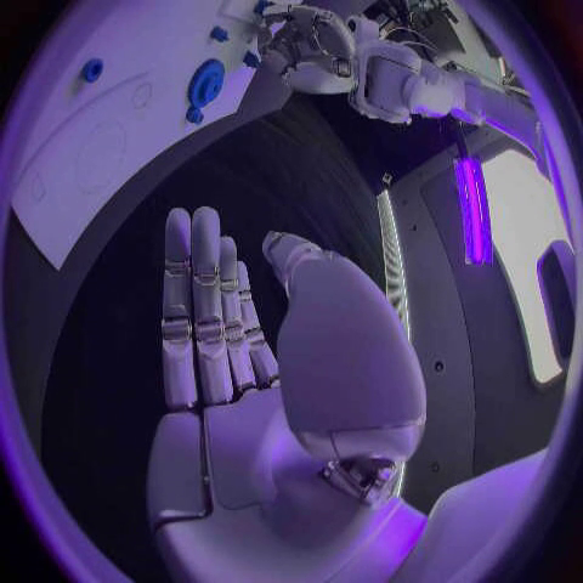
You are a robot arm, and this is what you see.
Q: Need depth of pixel (405, 167) from the camera.
A: Roughly 1.89 m.
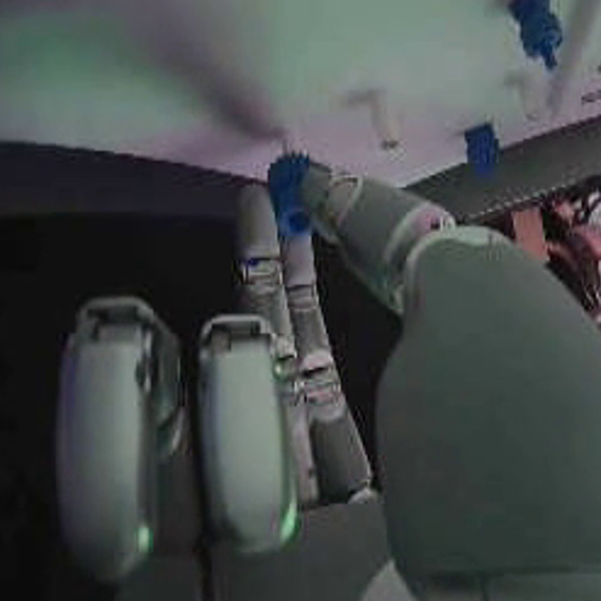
Q: Need depth of pixel (183, 10) from the camera.
A: Roughly 0.07 m.
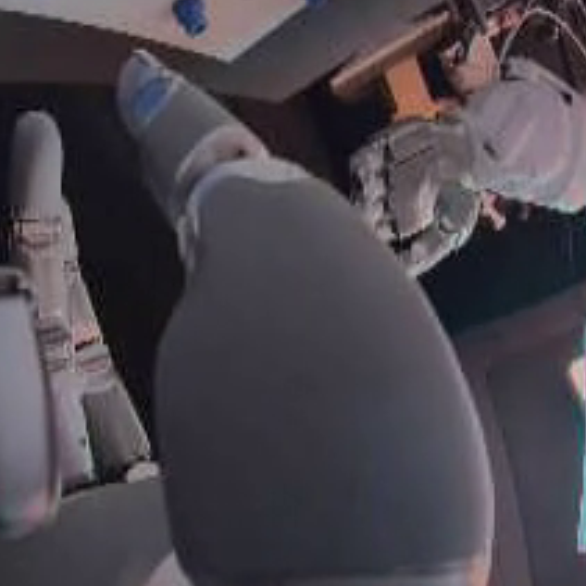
Q: Need depth of pixel (254, 29) from the camera.
A: Roughly 0.33 m.
